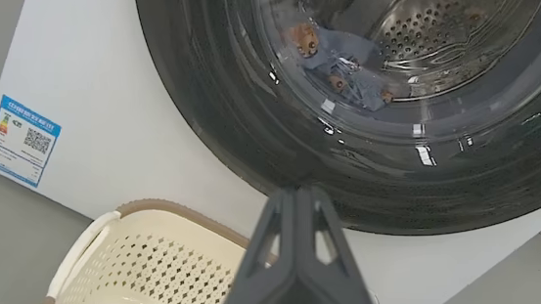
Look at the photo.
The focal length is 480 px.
the spot at x=375, y=273 depth from viewpoint:
58 cm
the spot at x=71, y=169 depth from viewpoint:
55 cm
the spot at x=205, y=66 depth from viewpoint:
42 cm
the spot at x=404, y=139 depth from viewpoint:
48 cm
the spot at x=62, y=39 depth from viewpoint:
45 cm
the spot at x=497, y=164 depth from viewpoint:
43 cm
lens-to-spot at x=172, y=64 distance:
41 cm
